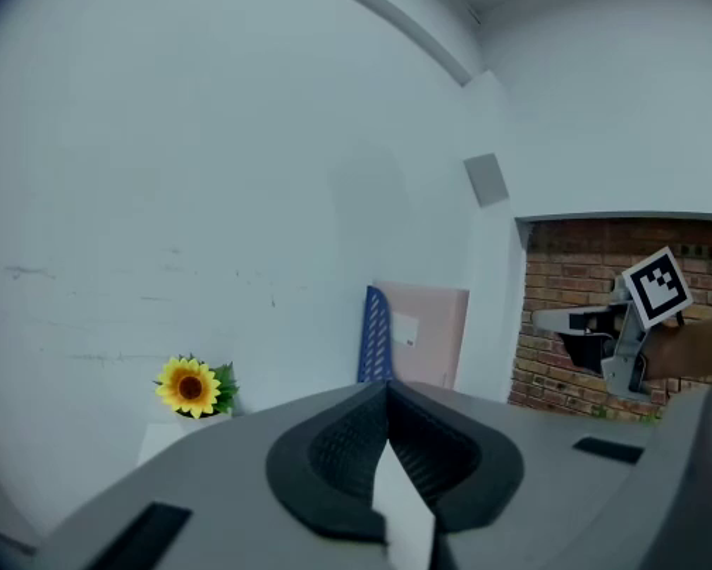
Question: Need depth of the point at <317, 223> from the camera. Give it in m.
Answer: 0.481m or so.

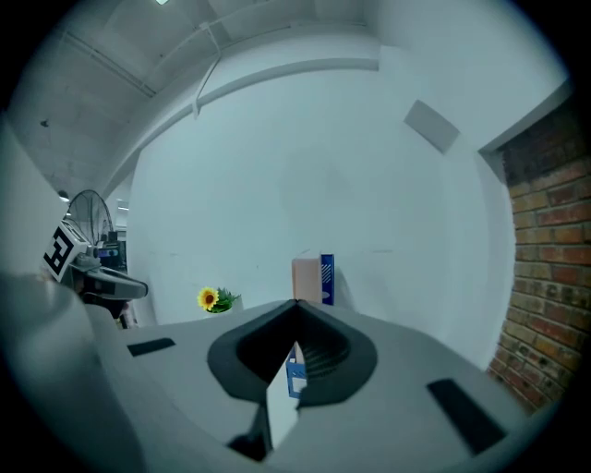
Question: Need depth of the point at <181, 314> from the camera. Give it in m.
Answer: 0.623m or so.

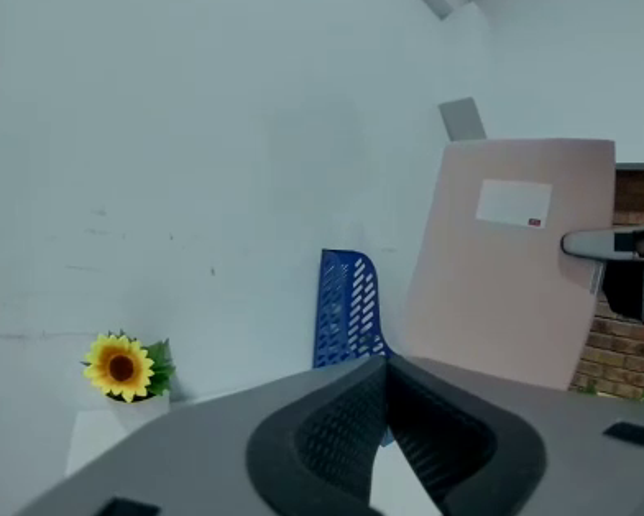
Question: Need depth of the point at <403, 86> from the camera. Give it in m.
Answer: 0.655m or so.

